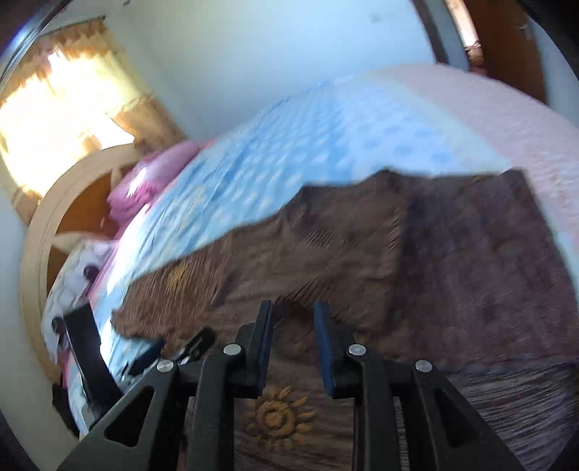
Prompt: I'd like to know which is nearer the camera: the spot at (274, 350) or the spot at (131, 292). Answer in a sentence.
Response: Looking at the spot at (274, 350) and the spot at (131, 292), the camera sits closer to the spot at (274, 350).

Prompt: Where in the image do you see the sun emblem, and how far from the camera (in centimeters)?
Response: (279, 417), 11.7 cm

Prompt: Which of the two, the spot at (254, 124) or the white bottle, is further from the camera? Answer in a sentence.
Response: I can't tell, because I don't see any white bottle.

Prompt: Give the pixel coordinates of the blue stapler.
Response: I can't answer that: there isn't a blue stapler in the photo.

